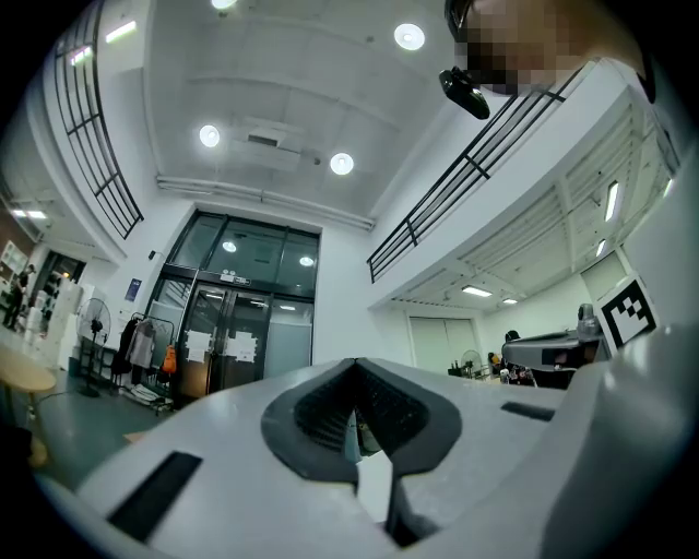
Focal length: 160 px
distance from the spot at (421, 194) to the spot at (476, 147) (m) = 1.4
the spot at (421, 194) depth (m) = 3.0
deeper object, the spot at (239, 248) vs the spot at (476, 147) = spot at (239, 248)
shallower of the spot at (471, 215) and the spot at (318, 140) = spot at (471, 215)
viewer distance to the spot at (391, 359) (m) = 3.5
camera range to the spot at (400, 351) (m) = 3.7
